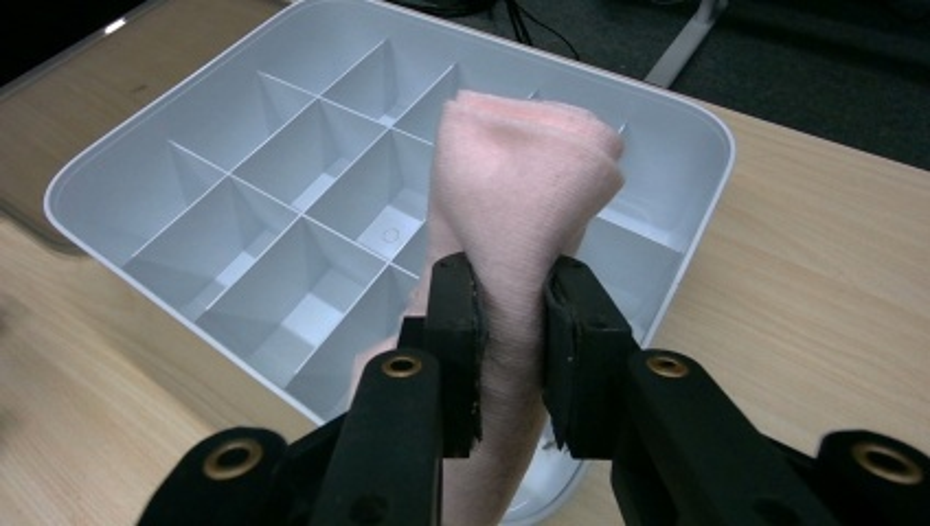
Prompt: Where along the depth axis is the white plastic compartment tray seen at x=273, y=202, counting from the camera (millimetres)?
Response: It's about 273 mm away.

